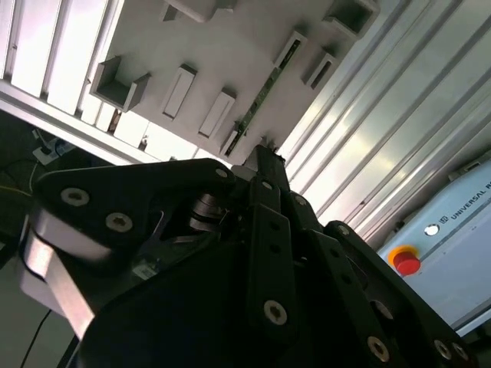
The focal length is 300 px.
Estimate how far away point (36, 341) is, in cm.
134.9
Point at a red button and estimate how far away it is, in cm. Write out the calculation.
Pixel: (406, 262)
Opposite edges: (397, 254), (415, 272)
Apparent size = sqrt((415 - 397)**2 + (272 - 254)**2) = 25 px
Actual size ~ 3.0 cm
Distance = focal length * actual size / apparent size = 300 * 3.0 / 25 = 36.0 cm
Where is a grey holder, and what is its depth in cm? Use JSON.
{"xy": [121, 96], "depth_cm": 30.7}
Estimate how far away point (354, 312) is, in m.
0.072
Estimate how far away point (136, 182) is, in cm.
8.8
